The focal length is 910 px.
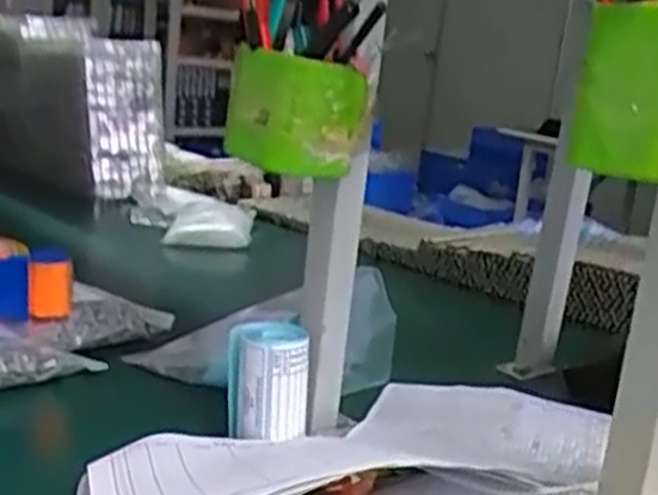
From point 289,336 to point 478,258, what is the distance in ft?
2.21

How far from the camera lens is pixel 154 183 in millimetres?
1944

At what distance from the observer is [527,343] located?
3.323 ft

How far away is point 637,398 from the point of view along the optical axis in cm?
52.8

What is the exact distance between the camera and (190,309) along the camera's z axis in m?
1.49

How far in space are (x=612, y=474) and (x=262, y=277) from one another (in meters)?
1.02

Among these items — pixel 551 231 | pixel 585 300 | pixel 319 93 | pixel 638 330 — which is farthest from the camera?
pixel 585 300

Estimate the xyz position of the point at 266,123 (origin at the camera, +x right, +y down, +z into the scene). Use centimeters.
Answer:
(-4.4, -8.8, 66.1)

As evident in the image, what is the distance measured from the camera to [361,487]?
680mm

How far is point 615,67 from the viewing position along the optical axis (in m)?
0.45

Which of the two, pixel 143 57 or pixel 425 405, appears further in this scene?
pixel 143 57

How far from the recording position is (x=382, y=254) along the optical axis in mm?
1570

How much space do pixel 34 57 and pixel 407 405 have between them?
1411mm

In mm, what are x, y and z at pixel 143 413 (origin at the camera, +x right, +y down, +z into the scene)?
(-181, 162, 888)

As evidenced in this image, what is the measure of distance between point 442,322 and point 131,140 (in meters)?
0.88

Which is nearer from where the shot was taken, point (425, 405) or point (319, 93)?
point (319, 93)

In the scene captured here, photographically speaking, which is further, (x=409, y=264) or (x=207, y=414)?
(x=409, y=264)

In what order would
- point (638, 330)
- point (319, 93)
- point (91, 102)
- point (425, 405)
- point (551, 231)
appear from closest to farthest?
point (638, 330), point (319, 93), point (425, 405), point (551, 231), point (91, 102)

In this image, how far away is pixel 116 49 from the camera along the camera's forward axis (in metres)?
1.89

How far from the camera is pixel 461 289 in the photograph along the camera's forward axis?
1385 mm

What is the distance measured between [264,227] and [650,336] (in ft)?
4.24

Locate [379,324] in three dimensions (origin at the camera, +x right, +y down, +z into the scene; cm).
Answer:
(4.8, 7.4, 86.2)

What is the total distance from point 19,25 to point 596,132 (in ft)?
6.92
